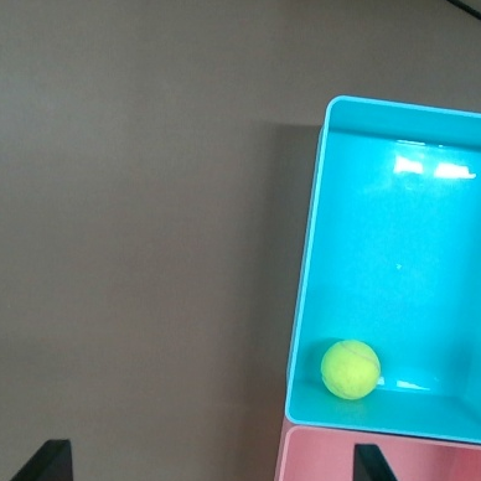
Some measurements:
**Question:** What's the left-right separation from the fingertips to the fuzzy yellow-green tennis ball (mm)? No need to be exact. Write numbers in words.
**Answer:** One hundred twenty-eight millimetres right.

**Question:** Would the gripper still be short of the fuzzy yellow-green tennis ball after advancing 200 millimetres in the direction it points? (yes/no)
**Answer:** Yes.

